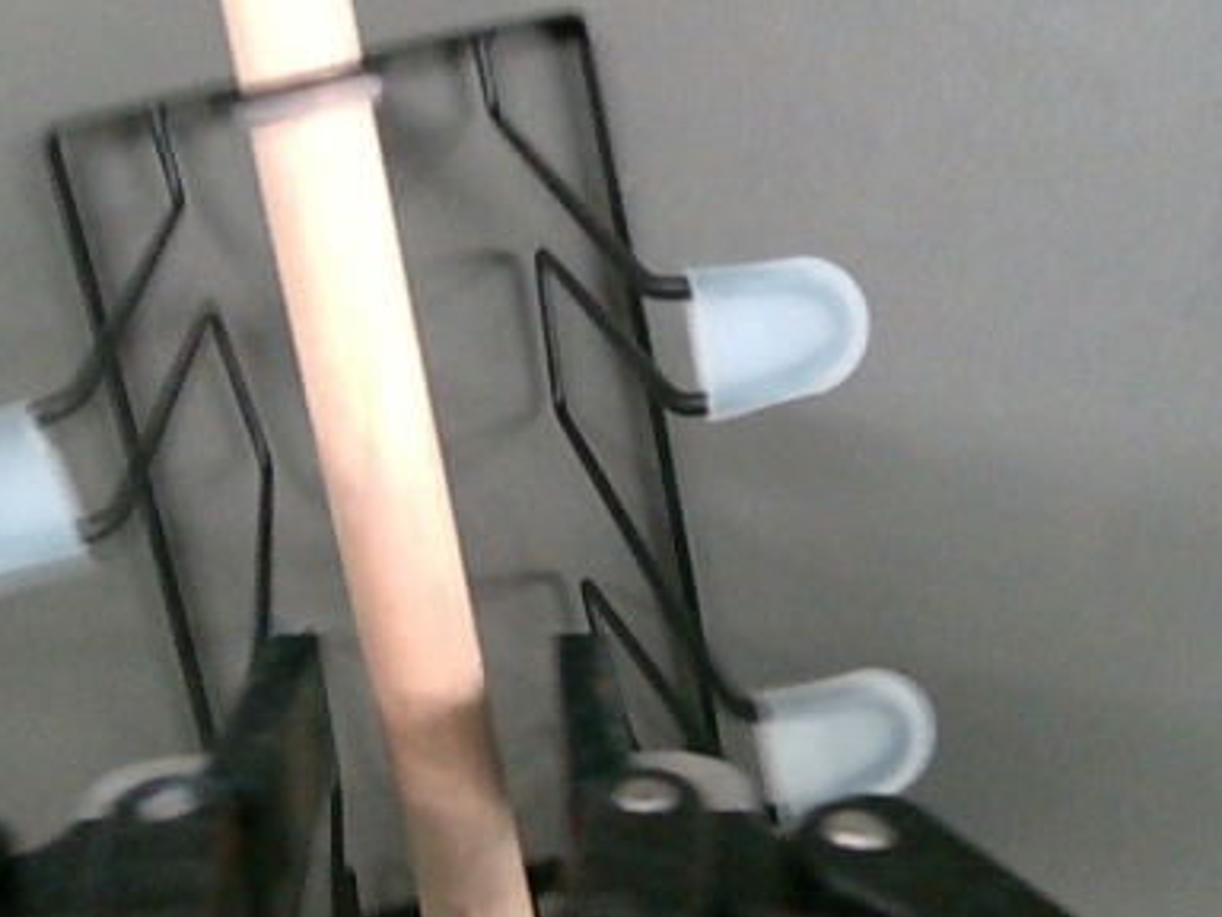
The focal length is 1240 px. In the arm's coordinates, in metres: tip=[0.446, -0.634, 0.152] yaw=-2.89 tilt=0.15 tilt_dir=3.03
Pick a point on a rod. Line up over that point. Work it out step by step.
Rod: pixel (434, 743)
Where the gripper would land: (441, 760)
Gap right in the image: about -0.002 m
Gap up in the image: about 0.009 m
Image right, in the arm's axes = (cos(yaw), sin(yaw)) = (cos(-2.89), sin(-2.89)) = (-0.969, -0.249)
Image up, in the arm's axes = (-sin(yaw), cos(yaw)) = (0.249, -0.969)
Move = gap right * image right + gap up * image up = -0.002 * (-0.969, -0.249) + 0.009 * (0.249, -0.969) = (0.004, -0.008) m
Target = tip + move = (0.446, -0.634) + (0.004, -0.008) = (0.450, -0.642) m
Distance to move = sqrt(0.004^2 + (-0.008)^2) = 0.009 m
Already lined up (within 0.02 m)? 0.009 < 0.02, so yes
